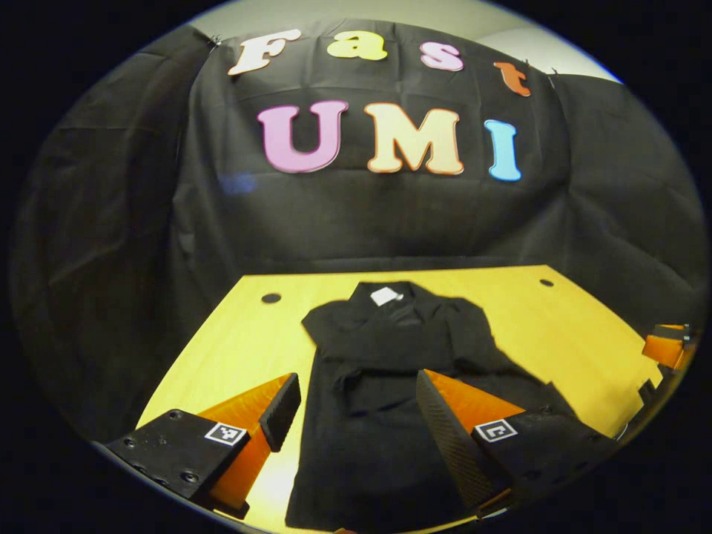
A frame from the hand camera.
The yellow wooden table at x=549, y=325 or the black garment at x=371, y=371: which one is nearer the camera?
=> the black garment
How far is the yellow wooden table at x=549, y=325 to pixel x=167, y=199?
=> roughly 45.3 inches
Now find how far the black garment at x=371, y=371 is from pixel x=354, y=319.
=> roughly 6.1 inches
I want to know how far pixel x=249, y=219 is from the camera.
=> roughly 29.6 inches
